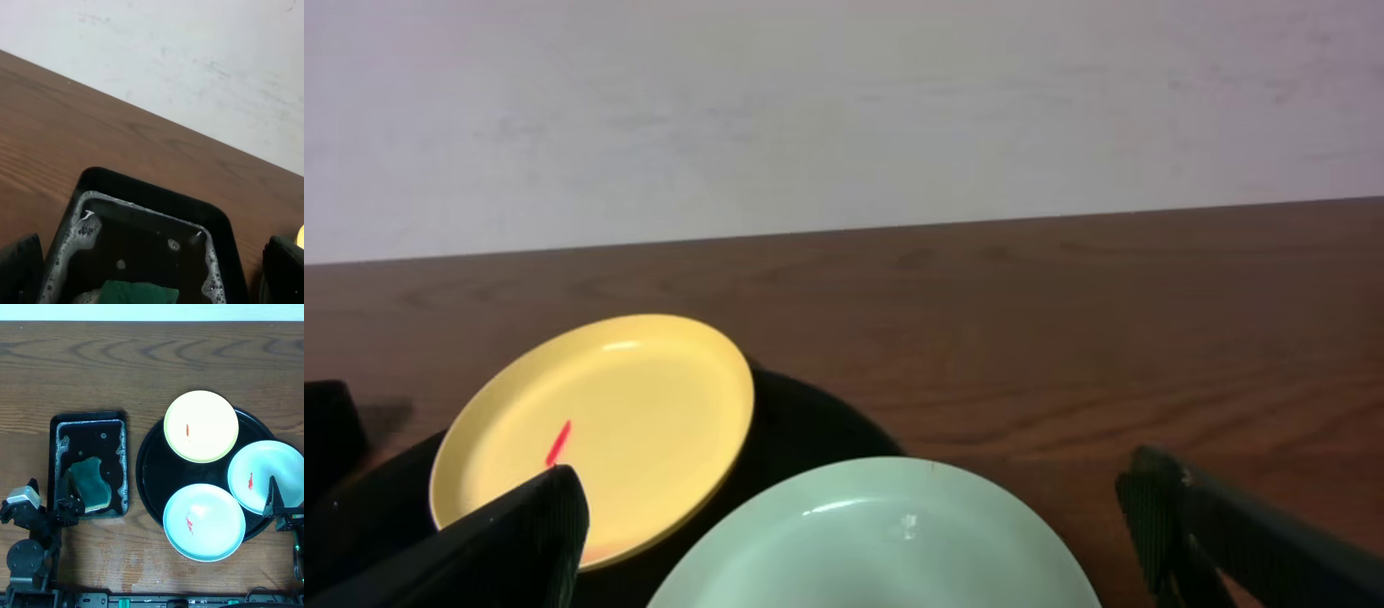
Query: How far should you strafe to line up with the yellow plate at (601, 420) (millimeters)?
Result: 151 millimeters to the left
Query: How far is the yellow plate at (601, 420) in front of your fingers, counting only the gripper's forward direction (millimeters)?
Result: ~210 millimeters
